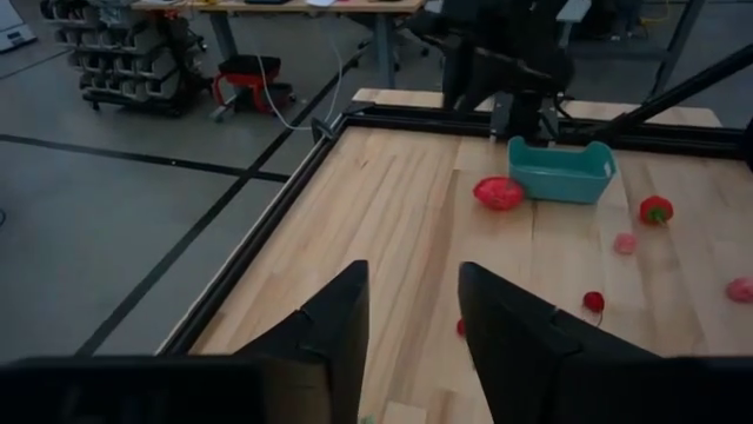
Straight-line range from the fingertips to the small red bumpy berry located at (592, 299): 43.3 centimetres.
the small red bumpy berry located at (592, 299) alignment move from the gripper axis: 24.6 centimetres to the right, then 19.5 centimetres down.
